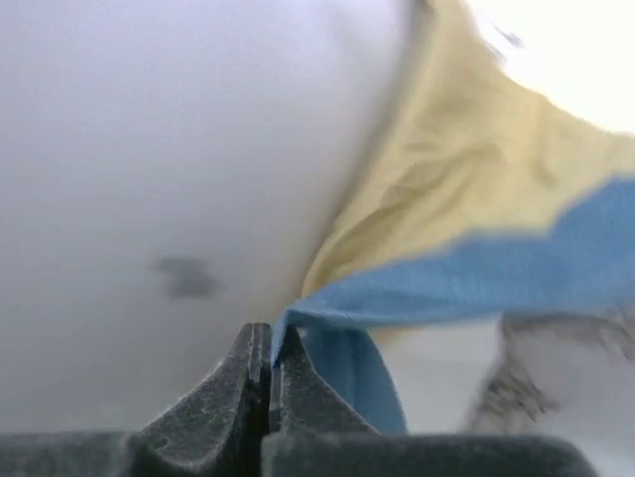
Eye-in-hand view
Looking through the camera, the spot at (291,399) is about 9.0 centimeters away.
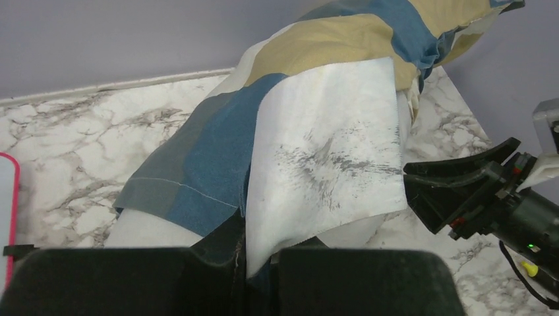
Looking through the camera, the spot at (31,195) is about 45.5 centimeters away.
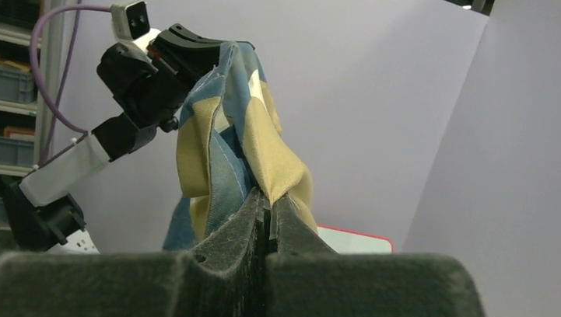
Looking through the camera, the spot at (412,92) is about 94.9 centimeters away.
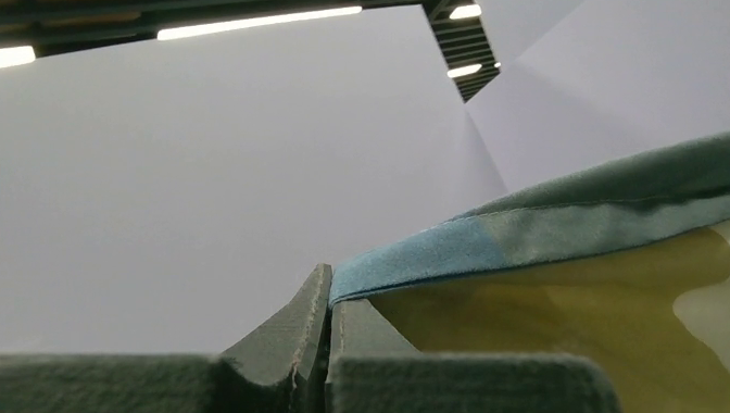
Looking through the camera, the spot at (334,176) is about 81.5 centimeters away.
